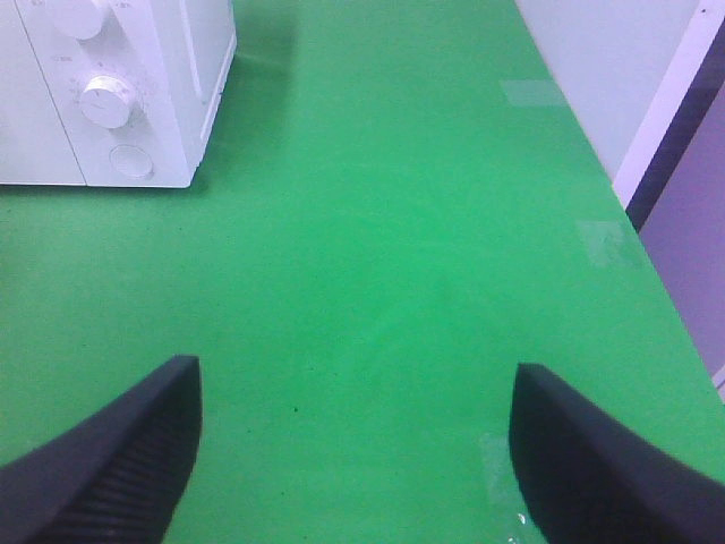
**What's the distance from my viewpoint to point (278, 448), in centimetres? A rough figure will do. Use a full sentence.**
Point (278, 448) has a depth from the camera of 37 cm.

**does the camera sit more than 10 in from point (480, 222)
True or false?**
True

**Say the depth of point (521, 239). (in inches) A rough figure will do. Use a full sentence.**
The z-distance from the camera to point (521, 239) is 20 in.

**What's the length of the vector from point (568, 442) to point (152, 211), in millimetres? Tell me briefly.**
Straight-line distance, point (568, 442) to point (152, 211): 483 mm.

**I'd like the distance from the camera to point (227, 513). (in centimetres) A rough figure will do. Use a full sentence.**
The camera is separated from point (227, 513) by 34 cm.

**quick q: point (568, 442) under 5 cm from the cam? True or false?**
False

